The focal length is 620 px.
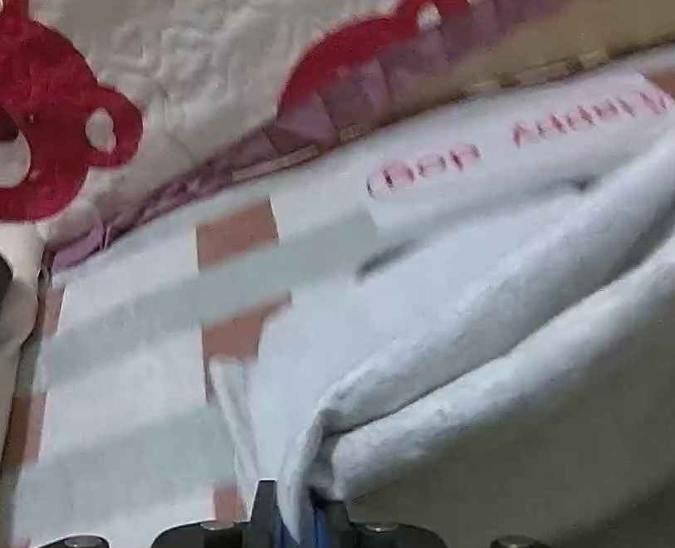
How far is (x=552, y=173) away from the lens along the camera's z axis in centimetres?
45.5

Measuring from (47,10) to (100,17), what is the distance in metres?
0.046

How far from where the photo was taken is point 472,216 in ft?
1.456

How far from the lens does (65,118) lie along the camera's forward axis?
1.671 feet

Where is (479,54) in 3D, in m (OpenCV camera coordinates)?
(0.131, -0.203, 0.537)

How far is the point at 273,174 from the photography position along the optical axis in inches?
22.05

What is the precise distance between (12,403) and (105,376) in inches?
3.58

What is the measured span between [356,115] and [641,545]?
1.408 feet

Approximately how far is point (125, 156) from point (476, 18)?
0.338m

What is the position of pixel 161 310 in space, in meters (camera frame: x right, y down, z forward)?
(-0.136, 0.027, 0.469)

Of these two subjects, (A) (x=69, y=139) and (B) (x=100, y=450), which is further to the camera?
(A) (x=69, y=139)

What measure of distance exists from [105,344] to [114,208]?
6.55 inches

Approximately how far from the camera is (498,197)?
45.2 cm

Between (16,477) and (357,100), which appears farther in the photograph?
(357,100)

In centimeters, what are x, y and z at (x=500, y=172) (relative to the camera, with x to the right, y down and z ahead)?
(12.7, -8.1, 47.2)

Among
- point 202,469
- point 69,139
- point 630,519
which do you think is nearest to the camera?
point 630,519

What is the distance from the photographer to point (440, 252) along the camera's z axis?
40.9 cm

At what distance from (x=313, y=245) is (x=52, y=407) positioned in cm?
23.4

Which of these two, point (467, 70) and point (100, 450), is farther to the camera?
point (467, 70)

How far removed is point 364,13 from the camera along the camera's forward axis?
500 millimetres

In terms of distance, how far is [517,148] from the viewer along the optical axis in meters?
0.489

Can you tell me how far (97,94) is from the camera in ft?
1.646

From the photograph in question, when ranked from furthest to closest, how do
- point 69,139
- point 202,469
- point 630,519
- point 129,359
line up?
1. point 69,139
2. point 129,359
3. point 202,469
4. point 630,519
